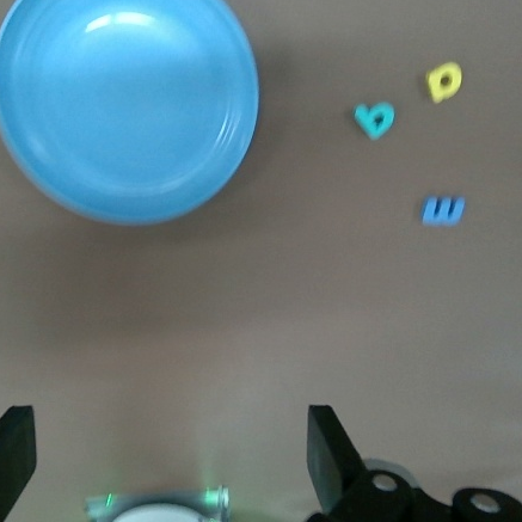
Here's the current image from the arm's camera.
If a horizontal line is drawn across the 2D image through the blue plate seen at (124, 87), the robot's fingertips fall below it.
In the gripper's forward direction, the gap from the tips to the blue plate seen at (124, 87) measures 210 mm.
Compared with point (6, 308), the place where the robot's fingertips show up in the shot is lower.
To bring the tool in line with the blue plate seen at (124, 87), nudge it left.
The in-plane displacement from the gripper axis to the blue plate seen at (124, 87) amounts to 50 mm left and 163 mm up.
